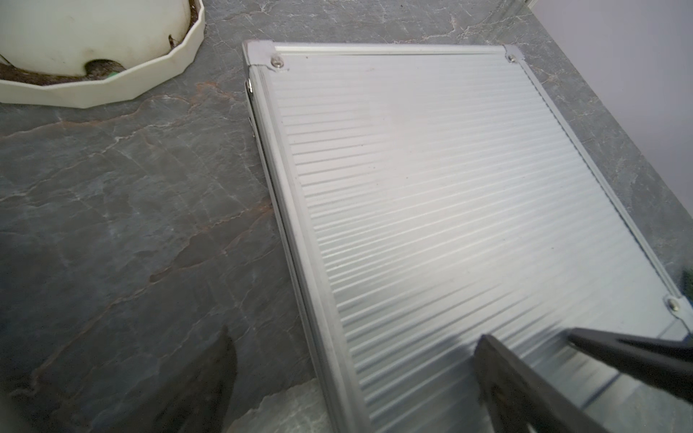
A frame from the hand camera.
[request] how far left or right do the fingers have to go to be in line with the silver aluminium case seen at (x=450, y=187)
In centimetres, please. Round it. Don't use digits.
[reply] Five centimetres right
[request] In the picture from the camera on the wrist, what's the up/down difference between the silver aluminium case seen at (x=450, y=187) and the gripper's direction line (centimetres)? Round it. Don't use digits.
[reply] Four centimetres up
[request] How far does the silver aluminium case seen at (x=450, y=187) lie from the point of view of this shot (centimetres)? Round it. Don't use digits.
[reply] Twelve centimetres
